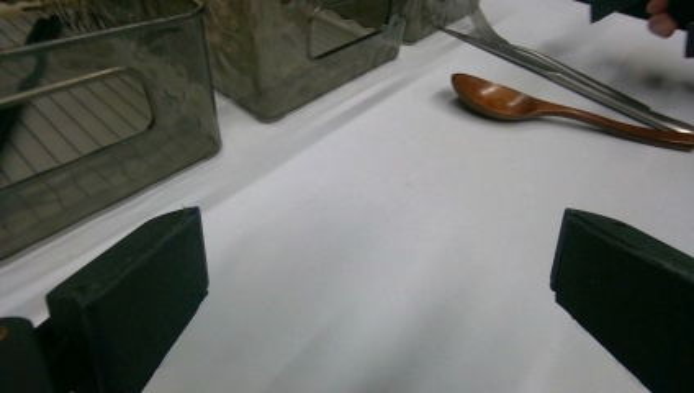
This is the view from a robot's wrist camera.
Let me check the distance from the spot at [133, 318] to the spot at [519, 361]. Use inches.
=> Roughly 5.5 inches in a straight line.
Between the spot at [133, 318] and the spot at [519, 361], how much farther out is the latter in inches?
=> The spot at [519, 361] is 3.1 inches farther back.
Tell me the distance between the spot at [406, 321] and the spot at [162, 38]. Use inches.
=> About 6.1 inches.
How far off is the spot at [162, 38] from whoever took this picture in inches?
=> The spot at [162, 38] sits about 5.7 inches away.
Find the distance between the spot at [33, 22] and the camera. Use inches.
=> Maybe 10.8 inches.
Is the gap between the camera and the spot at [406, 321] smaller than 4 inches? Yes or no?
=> No.
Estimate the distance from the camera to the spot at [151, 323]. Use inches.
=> Estimated at 2.7 inches.
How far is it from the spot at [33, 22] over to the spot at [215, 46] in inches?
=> ~7.2 inches
